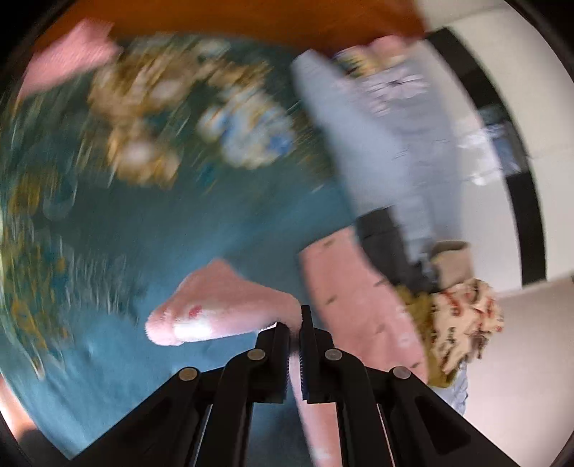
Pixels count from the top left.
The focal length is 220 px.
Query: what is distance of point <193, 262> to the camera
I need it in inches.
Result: 10.0 in.
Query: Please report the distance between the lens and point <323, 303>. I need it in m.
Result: 0.360 m.
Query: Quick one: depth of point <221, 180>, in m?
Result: 0.305 m.
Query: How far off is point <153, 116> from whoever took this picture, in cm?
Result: 24.5 cm.
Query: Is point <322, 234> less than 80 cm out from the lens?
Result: Yes.
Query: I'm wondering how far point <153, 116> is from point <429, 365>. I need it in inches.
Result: 28.8 in.
